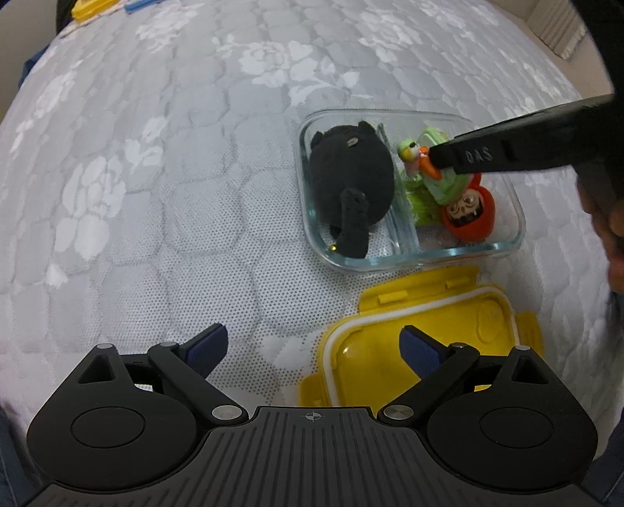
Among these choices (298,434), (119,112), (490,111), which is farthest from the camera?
(490,111)

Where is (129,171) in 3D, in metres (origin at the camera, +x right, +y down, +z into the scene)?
(-0.185, -0.088, 0.245)

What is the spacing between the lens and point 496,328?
8.73 inches

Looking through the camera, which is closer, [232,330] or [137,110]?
[232,330]

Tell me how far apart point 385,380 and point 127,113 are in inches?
15.53

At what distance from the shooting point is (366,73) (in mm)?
320

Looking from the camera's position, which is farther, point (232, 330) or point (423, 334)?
point (232, 330)

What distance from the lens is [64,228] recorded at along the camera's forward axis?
219 mm

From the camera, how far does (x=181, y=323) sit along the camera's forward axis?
20.7 centimetres

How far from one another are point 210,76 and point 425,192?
289 millimetres

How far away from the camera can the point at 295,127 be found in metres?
0.279

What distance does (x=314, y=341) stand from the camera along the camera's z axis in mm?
214

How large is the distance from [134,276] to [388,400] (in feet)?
0.752

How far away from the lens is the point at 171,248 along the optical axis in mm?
226

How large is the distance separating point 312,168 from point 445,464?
200 millimetres

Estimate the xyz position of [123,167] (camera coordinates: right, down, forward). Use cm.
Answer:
(-19.4, -9.3, 24.5)

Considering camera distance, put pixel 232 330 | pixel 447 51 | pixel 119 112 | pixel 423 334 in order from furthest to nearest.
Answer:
pixel 447 51, pixel 119 112, pixel 232 330, pixel 423 334

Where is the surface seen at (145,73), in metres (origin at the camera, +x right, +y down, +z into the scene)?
(-0.232, -0.257, 0.297)

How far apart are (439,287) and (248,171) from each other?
0.642 ft

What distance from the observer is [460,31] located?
0.419 meters

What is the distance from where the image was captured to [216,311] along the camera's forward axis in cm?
21.3

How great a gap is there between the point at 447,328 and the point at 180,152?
0.294 m

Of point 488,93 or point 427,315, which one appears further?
point 488,93
